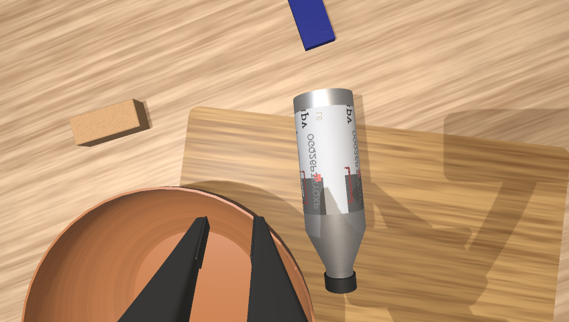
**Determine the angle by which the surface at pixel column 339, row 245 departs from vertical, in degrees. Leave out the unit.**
66

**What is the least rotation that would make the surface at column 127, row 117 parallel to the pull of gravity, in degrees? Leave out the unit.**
90

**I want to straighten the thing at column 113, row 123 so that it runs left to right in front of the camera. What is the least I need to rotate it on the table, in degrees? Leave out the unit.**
16

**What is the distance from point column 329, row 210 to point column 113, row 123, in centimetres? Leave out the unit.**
23.9

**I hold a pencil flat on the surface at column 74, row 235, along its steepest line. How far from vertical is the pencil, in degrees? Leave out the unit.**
8

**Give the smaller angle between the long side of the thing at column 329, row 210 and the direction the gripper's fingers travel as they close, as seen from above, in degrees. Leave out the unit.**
85

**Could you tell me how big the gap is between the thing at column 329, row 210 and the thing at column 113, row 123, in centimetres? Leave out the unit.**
16.2

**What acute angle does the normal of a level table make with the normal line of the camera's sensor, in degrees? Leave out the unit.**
3

